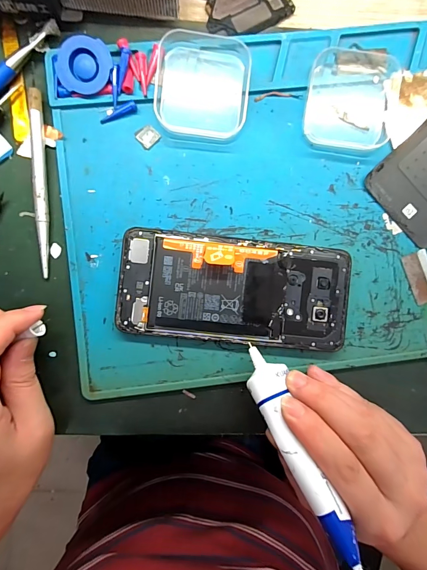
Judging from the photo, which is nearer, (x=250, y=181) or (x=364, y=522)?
(x=364, y=522)

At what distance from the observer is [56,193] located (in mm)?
241

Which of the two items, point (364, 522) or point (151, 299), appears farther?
point (151, 299)

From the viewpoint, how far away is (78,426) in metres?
0.241

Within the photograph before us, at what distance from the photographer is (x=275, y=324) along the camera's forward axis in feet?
0.770

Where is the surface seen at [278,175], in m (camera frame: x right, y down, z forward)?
(0.048, -0.080, 0.245)

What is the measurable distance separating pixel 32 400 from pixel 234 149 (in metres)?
0.219

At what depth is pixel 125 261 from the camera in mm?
233

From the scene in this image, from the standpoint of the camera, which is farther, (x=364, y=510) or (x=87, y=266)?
(x=87, y=266)

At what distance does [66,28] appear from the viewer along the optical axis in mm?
238

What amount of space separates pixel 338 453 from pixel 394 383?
0.098 m

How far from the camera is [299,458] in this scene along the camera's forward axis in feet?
0.614

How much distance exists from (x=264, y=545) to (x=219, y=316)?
0.808ft

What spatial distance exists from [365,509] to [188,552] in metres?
0.188

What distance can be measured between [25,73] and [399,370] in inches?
13.75

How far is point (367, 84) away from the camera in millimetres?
242

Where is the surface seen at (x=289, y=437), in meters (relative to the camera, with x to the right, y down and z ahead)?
(0.045, 0.089, 0.192)

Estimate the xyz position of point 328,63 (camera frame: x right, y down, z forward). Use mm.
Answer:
(84, -161, 243)

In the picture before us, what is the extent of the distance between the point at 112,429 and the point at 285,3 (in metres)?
0.341

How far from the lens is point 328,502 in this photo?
17.7 cm

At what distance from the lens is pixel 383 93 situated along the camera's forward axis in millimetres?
241
